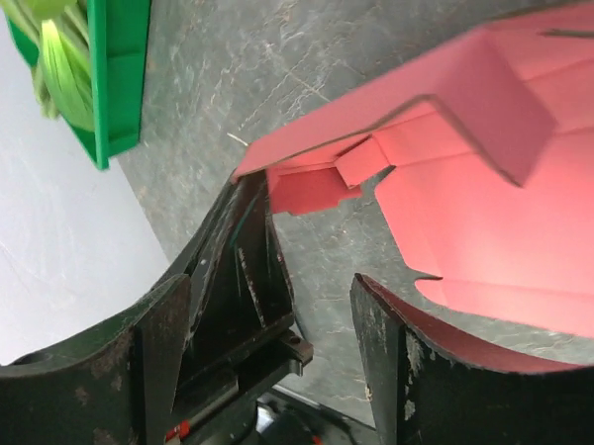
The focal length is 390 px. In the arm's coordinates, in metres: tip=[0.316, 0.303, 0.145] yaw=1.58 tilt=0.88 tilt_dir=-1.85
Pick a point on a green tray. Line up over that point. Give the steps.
Green tray: pixel (117, 22)
Where the gripper would land: (437, 181)
Error right in the picture ≈ -0.300 m
Error up in the picture ≈ 0.049 m
Picture right, in the arm's axes = (cos(yaw), sin(yaw)) = (cos(1.58), sin(1.58)) = (-0.009, 1.000)
Picture up, in the arm's axes = (-sin(yaw), cos(yaw)) = (-1.000, -0.009)
Move = error right × picture right + error up × picture up = -0.300 × (-0.009, 1.000) + 0.049 × (-1.000, -0.009) = (-0.046, -0.300) m
Target = tip + move = (0.316, 0.303) + (-0.046, -0.300) = (0.270, 0.003) m
Length of the move = √((-0.046)² + (-0.300)²) = 0.304 m
Lined up already (within 0.02 m)? 0.304 ≥ 0.02, so no
